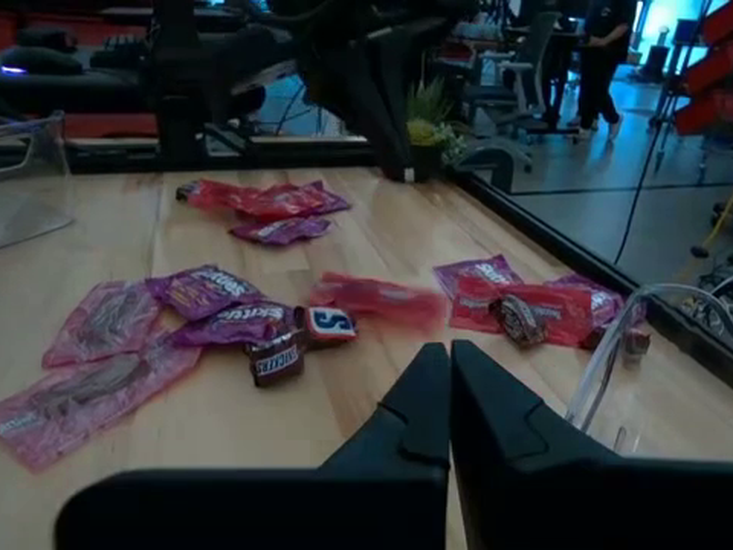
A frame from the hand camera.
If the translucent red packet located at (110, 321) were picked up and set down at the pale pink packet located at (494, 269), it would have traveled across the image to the right.
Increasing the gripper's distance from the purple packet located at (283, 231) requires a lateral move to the right.
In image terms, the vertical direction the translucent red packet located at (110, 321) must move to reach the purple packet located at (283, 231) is up.
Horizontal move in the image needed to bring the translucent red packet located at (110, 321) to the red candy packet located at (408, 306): right.
